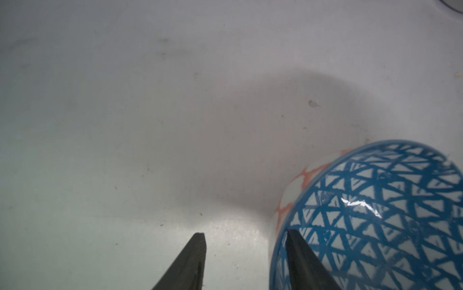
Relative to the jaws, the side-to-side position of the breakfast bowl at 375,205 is 10 cm right.
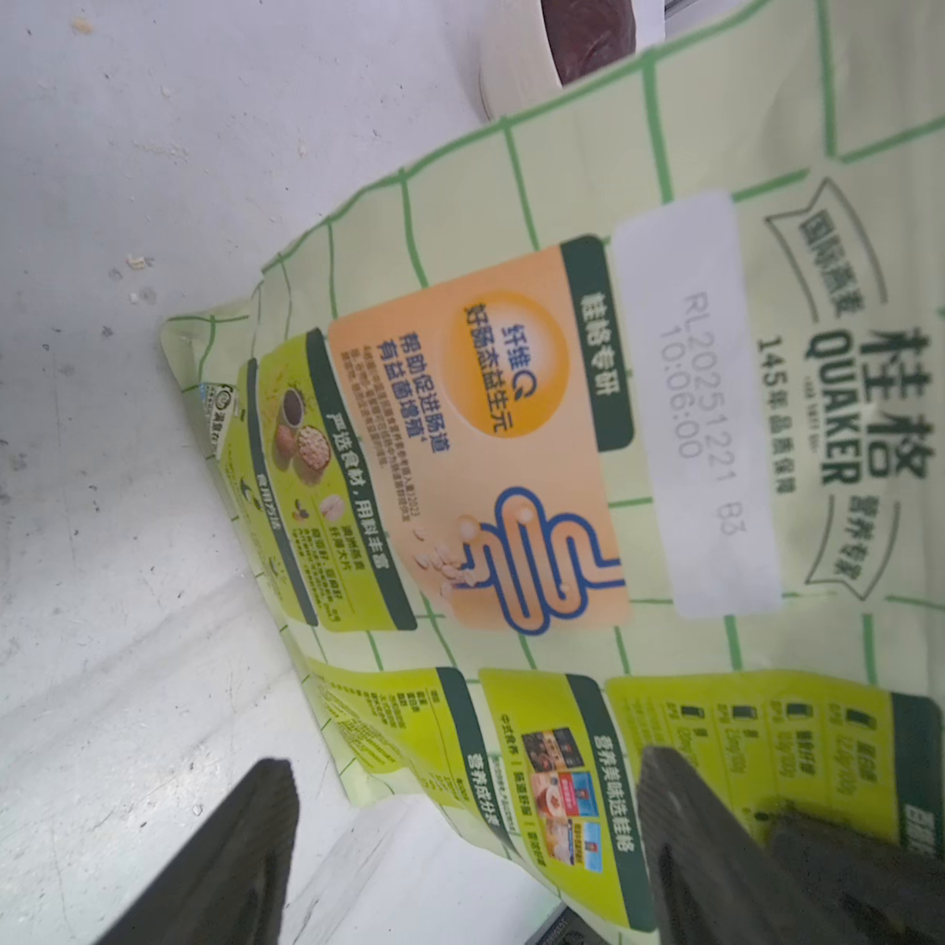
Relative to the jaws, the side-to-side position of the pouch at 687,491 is 4 cm right.
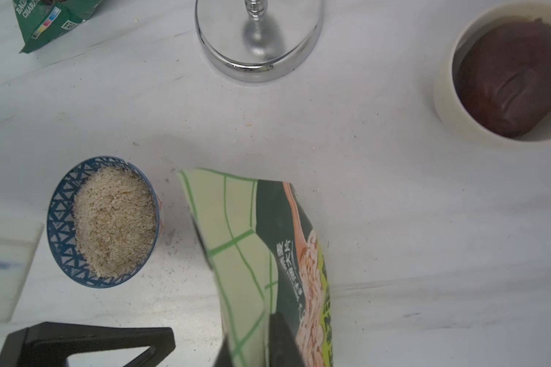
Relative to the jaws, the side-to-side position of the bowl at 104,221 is 15 cm left.
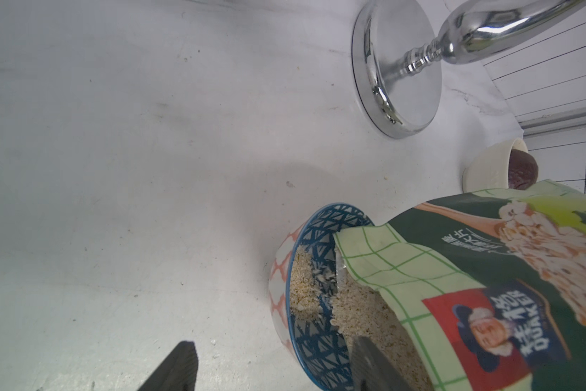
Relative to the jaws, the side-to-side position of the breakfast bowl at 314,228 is 4 cm right.
